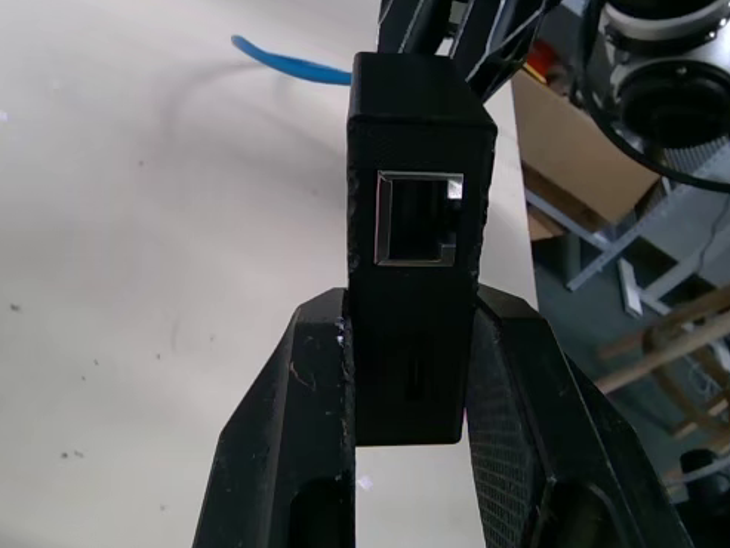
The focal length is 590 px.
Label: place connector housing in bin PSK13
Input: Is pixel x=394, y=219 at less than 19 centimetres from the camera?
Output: yes
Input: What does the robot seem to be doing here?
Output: It seems to be gripping a black block-shaped part with a square metal-edged opening, perhaps to handle or connect it.
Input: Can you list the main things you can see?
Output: I can see black gripper fingers, a black block-shaped part with a square opening, a pale work surface, something thin and blue, a brown cardboard box, and some metal and wooden framework.
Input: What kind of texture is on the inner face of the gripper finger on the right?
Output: It has a fine grid-like texture.
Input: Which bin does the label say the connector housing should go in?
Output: The label says it should go in bin PSK13.
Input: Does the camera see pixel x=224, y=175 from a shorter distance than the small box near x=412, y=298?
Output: no
